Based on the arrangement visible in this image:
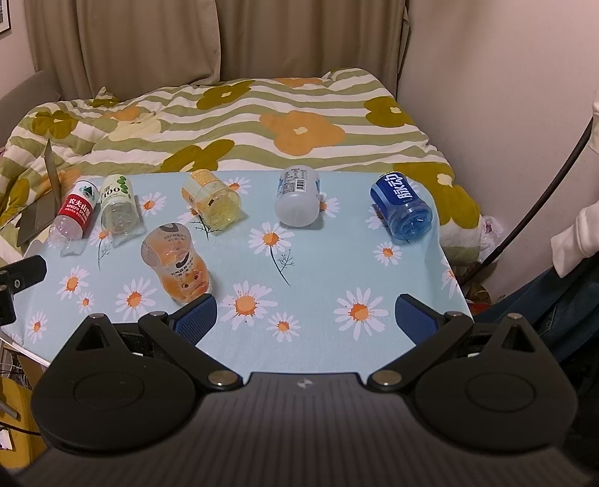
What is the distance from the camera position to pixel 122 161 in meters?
0.82

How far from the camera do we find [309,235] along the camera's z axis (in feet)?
1.27

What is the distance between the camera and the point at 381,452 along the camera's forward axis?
1.38 inches

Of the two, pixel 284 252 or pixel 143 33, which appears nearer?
pixel 284 252

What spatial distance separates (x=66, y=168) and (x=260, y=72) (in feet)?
3.59

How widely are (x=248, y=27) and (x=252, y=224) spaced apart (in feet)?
4.26

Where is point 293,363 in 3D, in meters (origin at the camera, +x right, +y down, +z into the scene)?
(-0.010, 0.138, 0.271)

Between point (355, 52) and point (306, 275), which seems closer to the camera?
point (306, 275)

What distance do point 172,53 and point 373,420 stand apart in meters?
1.59

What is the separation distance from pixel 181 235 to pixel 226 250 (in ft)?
0.32

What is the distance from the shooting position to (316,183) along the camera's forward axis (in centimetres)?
38.6

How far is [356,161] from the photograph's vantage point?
772 mm

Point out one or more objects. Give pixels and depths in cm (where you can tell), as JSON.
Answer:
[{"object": "orange cup", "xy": [176, 259], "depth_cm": 25.5}, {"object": "black cable", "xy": [546, 196]}, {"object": "blue cup", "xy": [403, 206], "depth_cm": 35.1}]

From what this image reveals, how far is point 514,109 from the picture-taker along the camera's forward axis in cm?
58.7

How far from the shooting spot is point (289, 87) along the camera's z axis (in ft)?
3.76

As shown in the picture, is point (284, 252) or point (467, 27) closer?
point (284, 252)

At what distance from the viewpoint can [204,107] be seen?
3.479 ft

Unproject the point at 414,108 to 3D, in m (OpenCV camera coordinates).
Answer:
(0.537, -0.597, 1.178)
